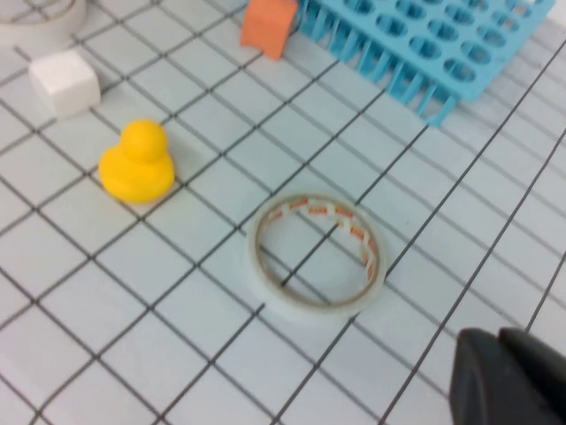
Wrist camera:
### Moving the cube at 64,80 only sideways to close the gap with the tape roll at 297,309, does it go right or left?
right

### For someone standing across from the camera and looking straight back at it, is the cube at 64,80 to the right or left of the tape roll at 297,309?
right

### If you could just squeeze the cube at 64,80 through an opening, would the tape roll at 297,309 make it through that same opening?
no

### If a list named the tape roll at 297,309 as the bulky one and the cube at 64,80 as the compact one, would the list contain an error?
no

